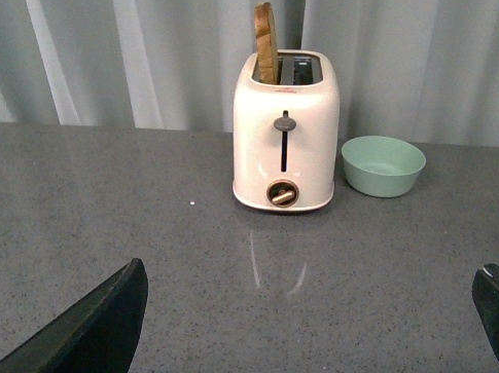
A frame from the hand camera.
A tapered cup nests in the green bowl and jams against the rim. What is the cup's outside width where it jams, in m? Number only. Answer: 0.12
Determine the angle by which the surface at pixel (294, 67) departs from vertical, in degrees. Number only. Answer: 88
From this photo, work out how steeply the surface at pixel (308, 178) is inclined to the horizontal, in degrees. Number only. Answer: 90
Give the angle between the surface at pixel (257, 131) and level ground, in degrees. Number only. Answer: 89
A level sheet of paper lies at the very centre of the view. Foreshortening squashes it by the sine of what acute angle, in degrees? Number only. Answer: 31
